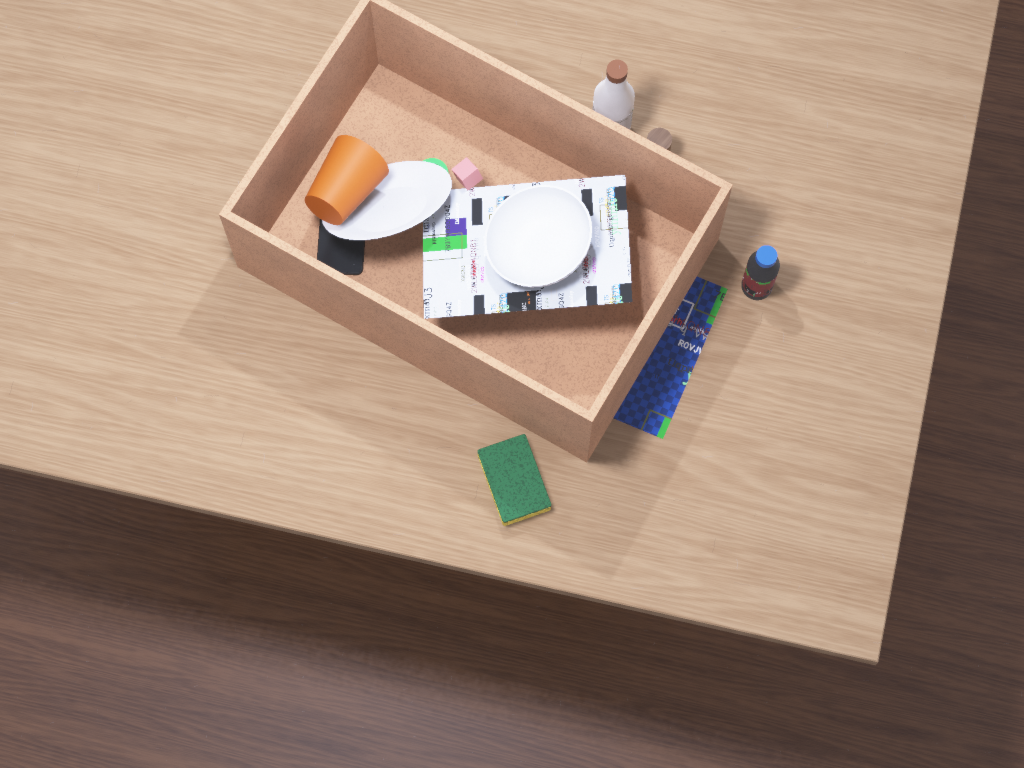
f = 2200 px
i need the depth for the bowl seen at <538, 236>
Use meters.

3.16 m

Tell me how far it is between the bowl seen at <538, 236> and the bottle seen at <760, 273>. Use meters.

0.33 m

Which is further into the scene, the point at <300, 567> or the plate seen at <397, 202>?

The point at <300, 567>

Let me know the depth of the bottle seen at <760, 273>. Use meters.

3.18 m

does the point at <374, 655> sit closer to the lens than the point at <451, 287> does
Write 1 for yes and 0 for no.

0

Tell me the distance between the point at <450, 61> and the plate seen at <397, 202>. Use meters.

0.22 m

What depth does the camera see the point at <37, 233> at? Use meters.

3.31 m

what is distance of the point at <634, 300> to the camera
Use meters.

3.28 m

